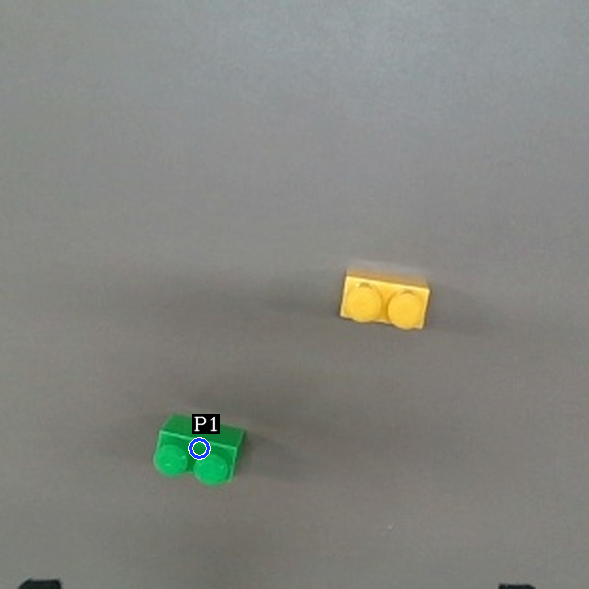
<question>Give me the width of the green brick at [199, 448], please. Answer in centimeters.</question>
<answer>approximately 4.6 centimetres</answer>
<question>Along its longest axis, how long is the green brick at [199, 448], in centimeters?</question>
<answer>approximately 6.5 centimetres</answer>
